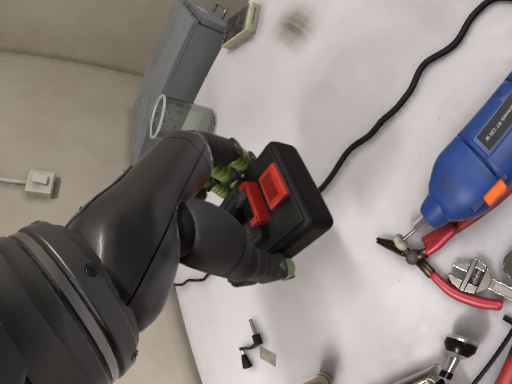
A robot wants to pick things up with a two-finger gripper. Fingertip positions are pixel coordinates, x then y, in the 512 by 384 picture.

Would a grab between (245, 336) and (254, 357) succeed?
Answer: Yes

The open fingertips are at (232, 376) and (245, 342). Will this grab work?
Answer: No

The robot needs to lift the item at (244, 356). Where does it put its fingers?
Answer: [[247, 314], [255, 371]]

